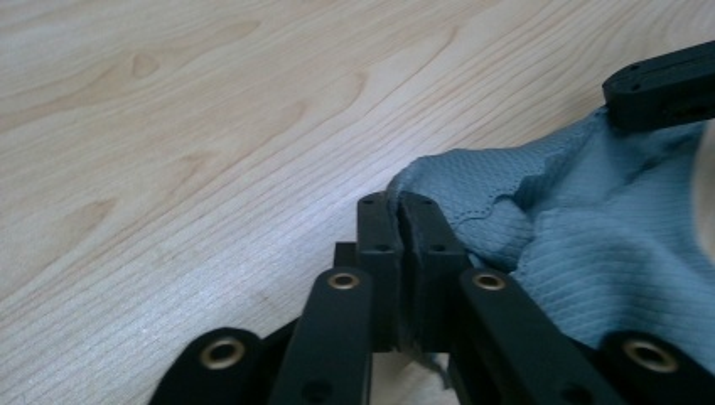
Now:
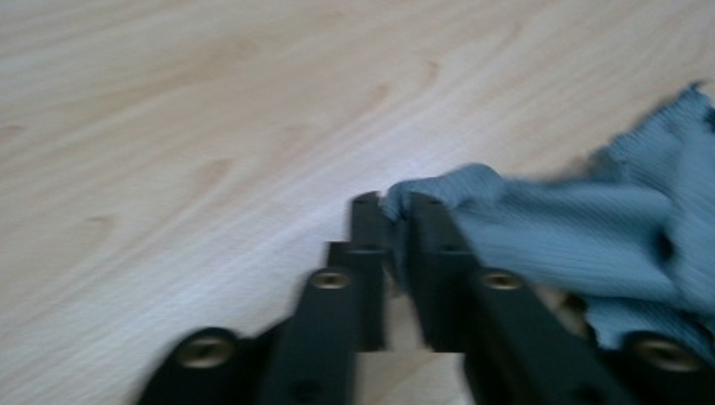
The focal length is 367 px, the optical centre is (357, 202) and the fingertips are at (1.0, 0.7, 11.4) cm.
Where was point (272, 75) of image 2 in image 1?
[172, 94]
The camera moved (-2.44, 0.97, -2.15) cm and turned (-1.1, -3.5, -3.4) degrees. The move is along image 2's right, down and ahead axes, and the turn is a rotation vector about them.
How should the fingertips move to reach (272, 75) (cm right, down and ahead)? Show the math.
Match in image 1: (172, 94)
Lens distortion: small
Corrected for the turn = (172, 94) rotated by (1.1, 3.5, 3.4) degrees = (205, 79)
Parallax in x = 205 − 272 = -67 px
Pixels from centre = 205 − 357 = -152 px
Depth = (focal length × move right − pixels from centre × move ahead) ÷ parallax = (367 × (-2.44) − (-152) × (-2.15)) ÷ (-67) = (-895.48 − 326.8) ÷ (-67) = -1222.28 ÷ (-67) = 18.2 cm
Right of the camera = (x − centre x) × depth ÷ focal length = (272 − 357) × 18.2 ÷ 367 = -4.2 cm
Down from the camera = (y − centre y) × depth ÷ focal length = (75 − 202) × 18.2 ÷ 367 = -6.3 cm
From the fingertips = (right, down, depth) − fingertips = (-4.2, -6.3, 18.2) − (1.0, 0.7, 11.4) = (-5.2, -7.0, 6.8) cm
Would the fingertips close on that exact spot? no
